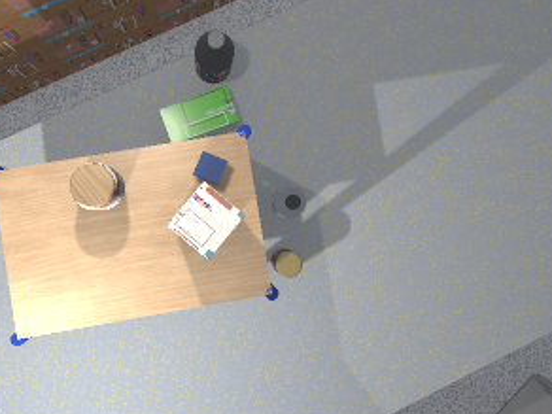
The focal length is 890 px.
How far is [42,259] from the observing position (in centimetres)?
130.5

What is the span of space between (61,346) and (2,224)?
1.988 feet

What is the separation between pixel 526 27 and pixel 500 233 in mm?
456

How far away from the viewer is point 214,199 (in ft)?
3.715

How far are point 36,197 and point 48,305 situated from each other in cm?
15.8

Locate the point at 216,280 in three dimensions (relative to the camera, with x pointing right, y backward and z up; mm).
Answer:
(-89, -1327, -109)

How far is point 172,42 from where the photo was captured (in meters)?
2.749

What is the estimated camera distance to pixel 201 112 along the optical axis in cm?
178.6

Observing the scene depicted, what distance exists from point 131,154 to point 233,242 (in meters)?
0.201

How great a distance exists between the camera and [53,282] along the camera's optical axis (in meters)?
1.306

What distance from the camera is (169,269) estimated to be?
1321mm

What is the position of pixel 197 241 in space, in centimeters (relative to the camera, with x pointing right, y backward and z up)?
(-10.0, -113.1, -4.3)

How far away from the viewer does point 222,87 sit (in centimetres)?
179.0

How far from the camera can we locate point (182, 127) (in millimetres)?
1783

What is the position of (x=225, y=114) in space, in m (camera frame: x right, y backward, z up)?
(-0.102, -1.791, 0.187)

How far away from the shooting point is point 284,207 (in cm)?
174.2
